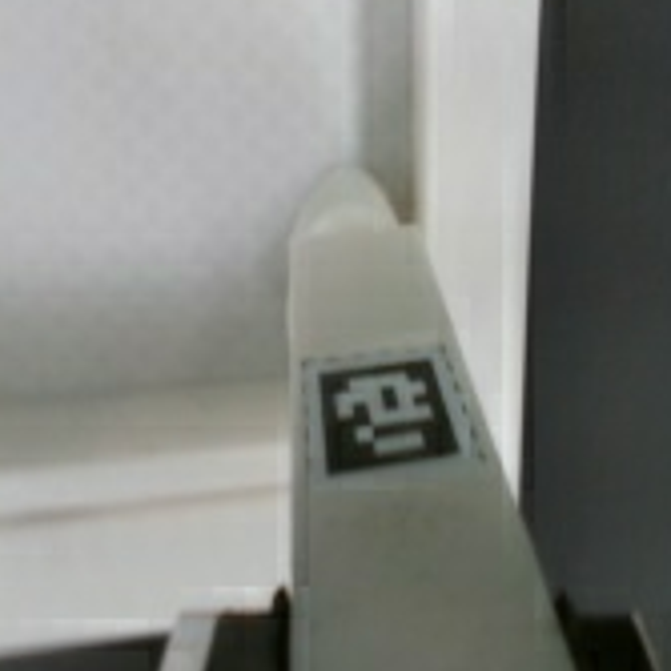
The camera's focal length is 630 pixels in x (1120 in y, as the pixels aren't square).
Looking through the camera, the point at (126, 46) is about 6.7 in away.
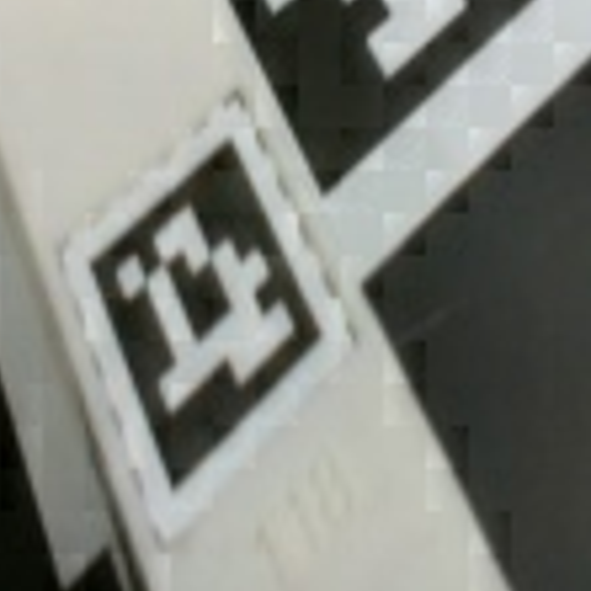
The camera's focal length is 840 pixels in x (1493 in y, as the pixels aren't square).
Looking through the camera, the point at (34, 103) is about 4.1 in away.
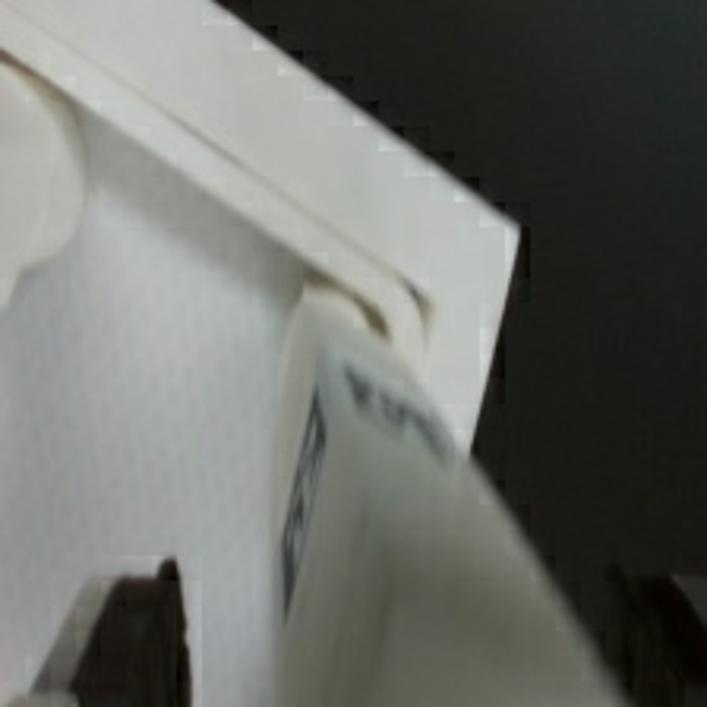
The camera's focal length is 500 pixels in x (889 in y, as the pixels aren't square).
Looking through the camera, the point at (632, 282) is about 7.5 in away.
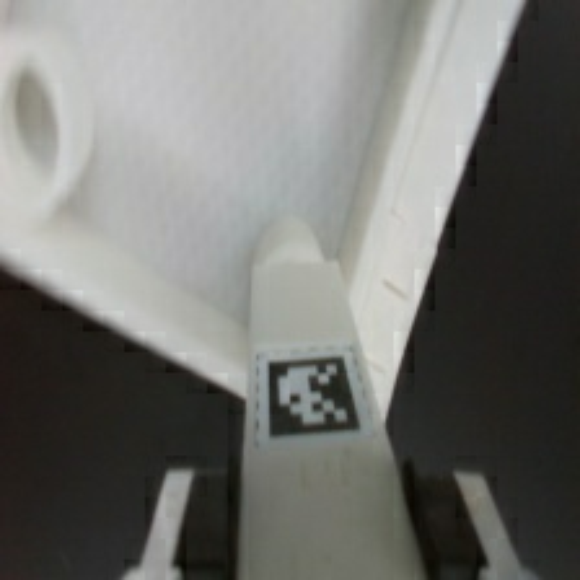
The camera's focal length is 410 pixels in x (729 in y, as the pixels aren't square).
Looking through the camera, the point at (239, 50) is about 6.4 in away.
